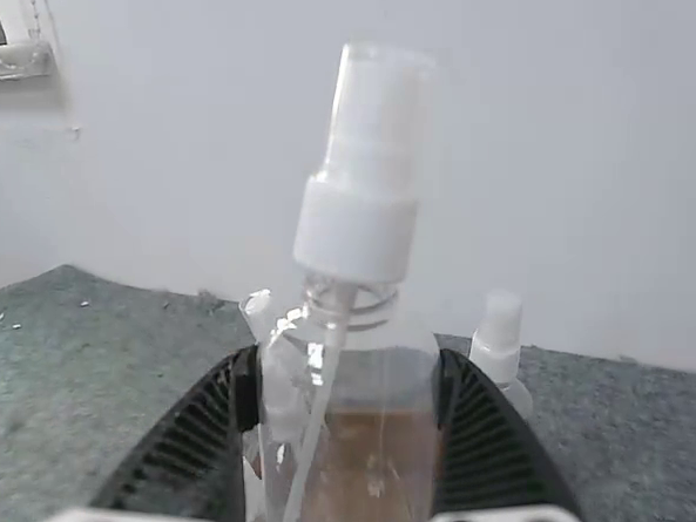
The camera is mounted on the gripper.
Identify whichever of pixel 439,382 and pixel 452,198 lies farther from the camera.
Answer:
The more distant is pixel 452,198.
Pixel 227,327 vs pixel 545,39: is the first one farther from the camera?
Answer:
Yes
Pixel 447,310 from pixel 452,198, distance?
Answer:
It comes to 10.5 cm.
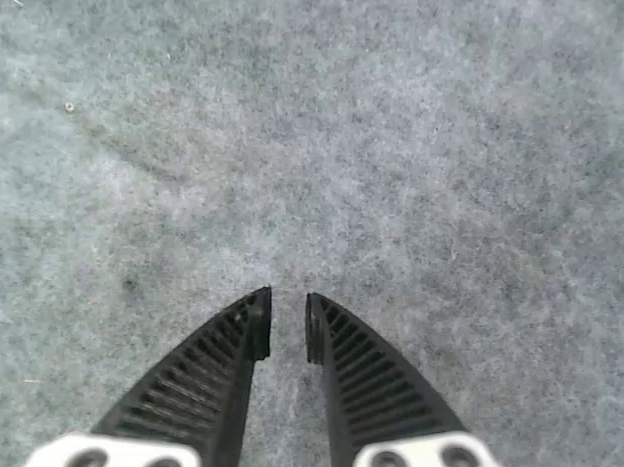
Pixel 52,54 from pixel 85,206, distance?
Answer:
It comes to 5.2 cm.
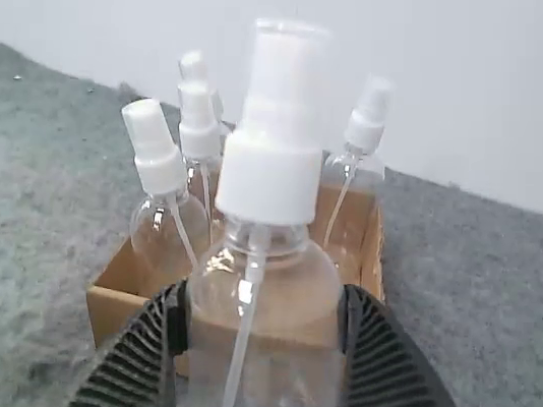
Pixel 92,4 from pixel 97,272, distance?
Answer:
It comes to 35.5 cm.
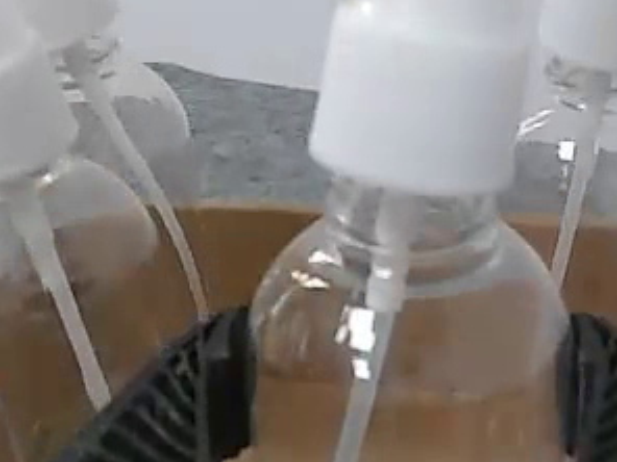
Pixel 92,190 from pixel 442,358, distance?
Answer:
It comes to 7.9 cm.
